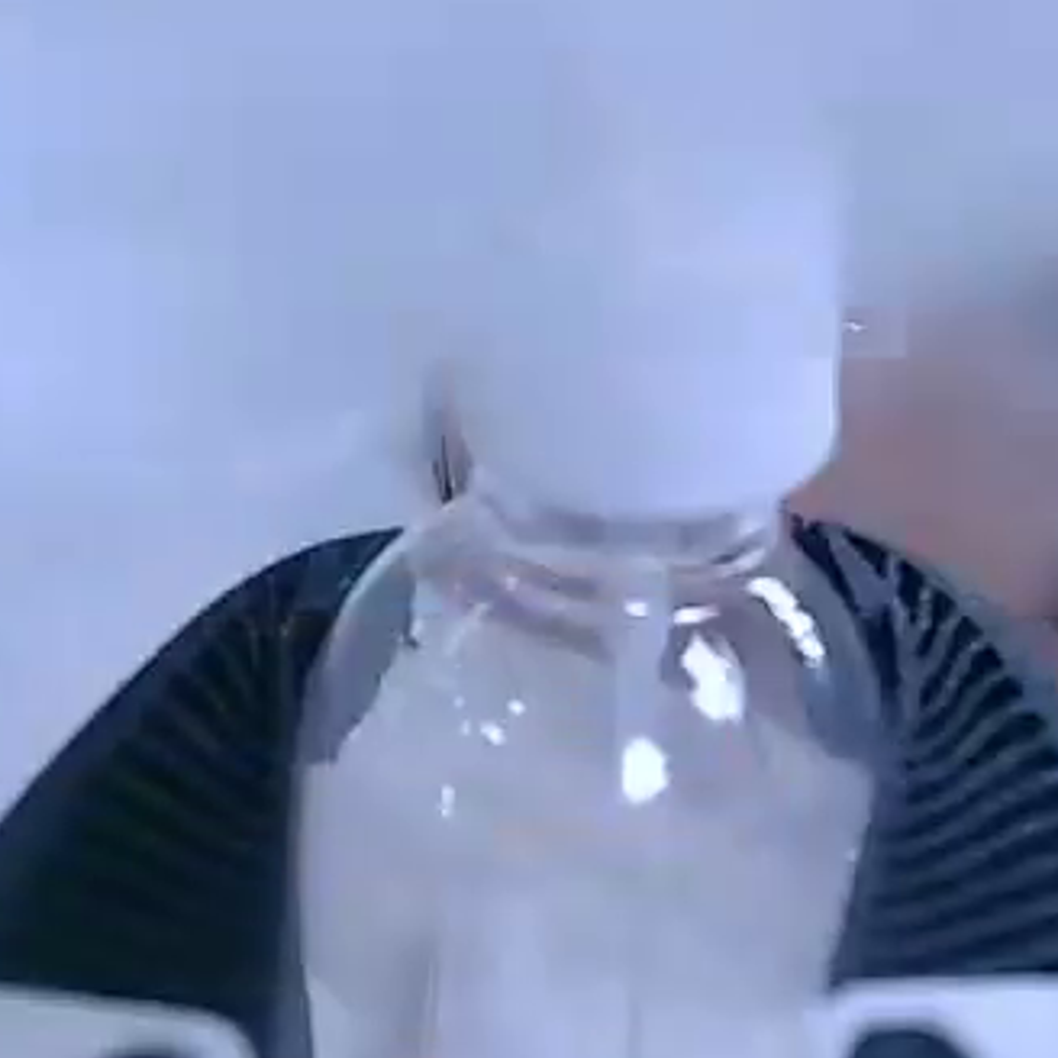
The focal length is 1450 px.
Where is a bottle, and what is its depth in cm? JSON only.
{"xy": [591, 724], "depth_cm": 11.1}
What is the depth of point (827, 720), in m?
0.110
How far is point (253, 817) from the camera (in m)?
0.095
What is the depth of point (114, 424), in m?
0.360
